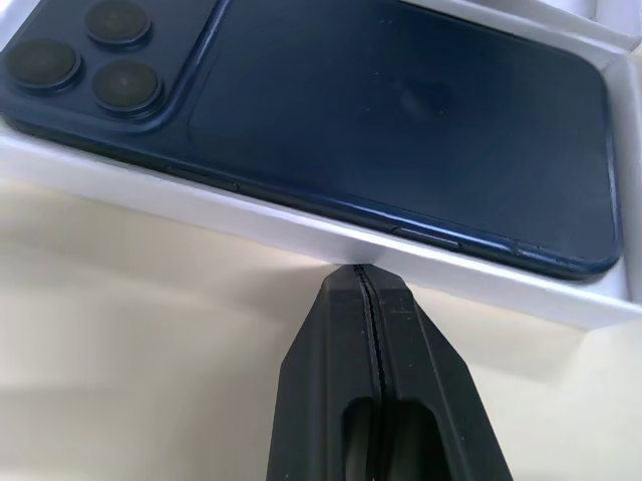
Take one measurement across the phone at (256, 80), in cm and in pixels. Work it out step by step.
Physical size ≈ 15.1 cm
Endpoints: (28, 19), (613, 177)
Apparent size = √((613 - 28)² + (177 - 19)²) = 606 px
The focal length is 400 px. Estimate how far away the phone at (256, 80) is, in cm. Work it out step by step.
Distance = focal length × physical size / apparent size = 400 × 15.1 / 606 = 10.0 cm
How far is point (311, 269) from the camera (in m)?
0.10
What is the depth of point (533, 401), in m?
0.09
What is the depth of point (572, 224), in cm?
9.4
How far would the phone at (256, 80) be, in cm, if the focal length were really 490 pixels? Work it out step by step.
Distance = focal length × physical size / apparent size = 490 × 15.1 / 606 = 12.2 cm
